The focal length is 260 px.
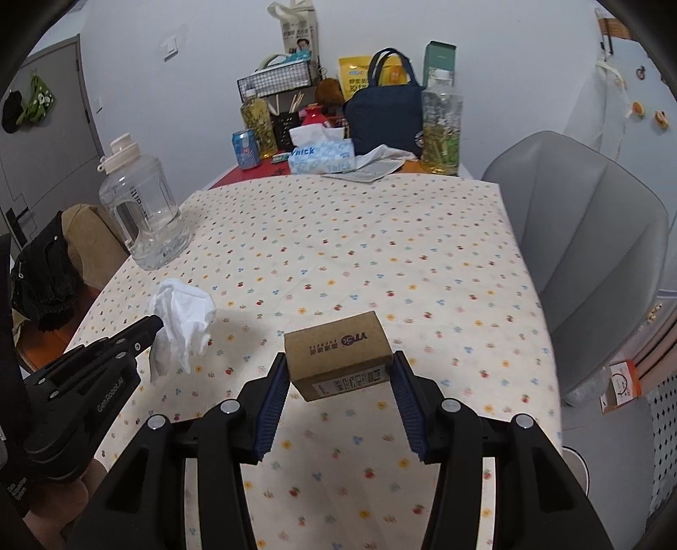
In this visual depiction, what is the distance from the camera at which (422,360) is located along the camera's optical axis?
0.211 meters

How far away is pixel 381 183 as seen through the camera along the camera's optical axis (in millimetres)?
449

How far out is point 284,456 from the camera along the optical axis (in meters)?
0.165

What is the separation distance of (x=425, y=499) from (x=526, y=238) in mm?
568

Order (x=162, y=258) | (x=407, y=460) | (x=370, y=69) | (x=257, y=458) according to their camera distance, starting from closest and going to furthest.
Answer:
1. (x=257, y=458)
2. (x=407, y=460)
3. (x=162, y=258)
4. (x=370, y=69)

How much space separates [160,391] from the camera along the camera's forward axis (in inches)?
8.12

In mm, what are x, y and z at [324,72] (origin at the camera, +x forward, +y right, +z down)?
(663, -48, -749)

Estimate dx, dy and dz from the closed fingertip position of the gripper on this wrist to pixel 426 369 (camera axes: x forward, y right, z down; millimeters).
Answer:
(75, 74, 31)

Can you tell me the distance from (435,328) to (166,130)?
136.9 centimetres

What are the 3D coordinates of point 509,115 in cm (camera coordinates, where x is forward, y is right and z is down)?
(62.1, 61.7, -62.8)

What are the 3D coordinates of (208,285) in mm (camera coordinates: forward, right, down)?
(310, -169, -6)

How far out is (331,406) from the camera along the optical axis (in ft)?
0.628

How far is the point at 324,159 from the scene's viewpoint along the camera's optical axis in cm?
48.3

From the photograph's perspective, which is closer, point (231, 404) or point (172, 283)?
point (231, 404)

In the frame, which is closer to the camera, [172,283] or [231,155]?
[172,283]

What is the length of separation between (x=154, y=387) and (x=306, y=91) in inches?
34.02

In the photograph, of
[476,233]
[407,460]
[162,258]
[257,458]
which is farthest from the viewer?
[162,258]

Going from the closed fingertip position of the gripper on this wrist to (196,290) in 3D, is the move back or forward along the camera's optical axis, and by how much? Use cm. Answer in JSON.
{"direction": "forward", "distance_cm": 3.2}

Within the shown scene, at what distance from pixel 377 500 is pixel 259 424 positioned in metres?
0.134

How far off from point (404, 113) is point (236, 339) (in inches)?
22.09

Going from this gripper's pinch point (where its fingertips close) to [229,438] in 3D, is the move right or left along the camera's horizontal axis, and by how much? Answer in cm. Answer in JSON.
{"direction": "left", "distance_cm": 3.2}

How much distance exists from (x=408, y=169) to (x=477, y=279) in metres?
0.352

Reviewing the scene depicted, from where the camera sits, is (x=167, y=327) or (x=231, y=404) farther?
(x=167, y=327)

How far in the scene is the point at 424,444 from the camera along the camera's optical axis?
0.204 feet

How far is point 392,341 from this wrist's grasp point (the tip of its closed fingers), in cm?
11.0

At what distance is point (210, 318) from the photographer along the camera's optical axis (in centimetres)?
15.6

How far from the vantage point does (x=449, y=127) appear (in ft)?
1.340
